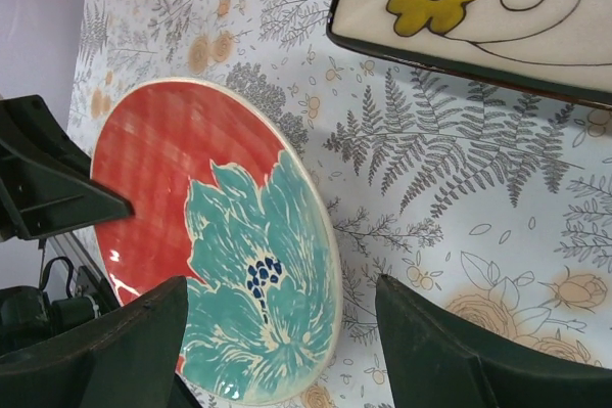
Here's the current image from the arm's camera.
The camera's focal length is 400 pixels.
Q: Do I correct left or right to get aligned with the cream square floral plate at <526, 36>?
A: right
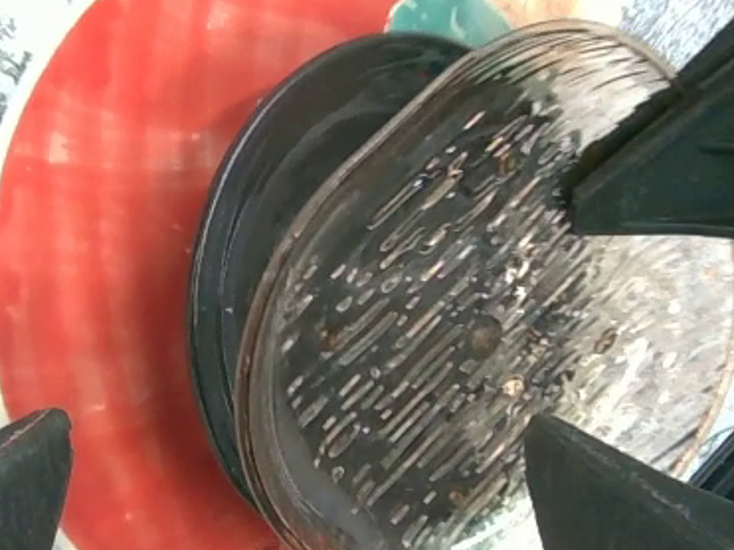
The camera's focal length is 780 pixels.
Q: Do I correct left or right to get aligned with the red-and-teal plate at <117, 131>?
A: left
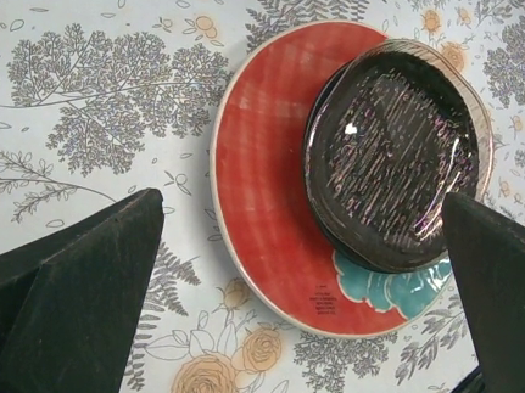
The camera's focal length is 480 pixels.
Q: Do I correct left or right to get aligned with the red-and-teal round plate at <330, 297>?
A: right
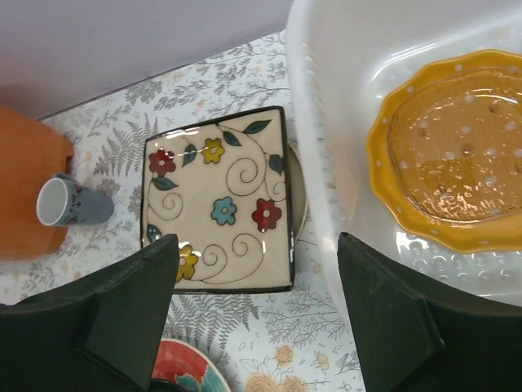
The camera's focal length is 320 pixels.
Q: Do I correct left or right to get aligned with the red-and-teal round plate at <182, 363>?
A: left
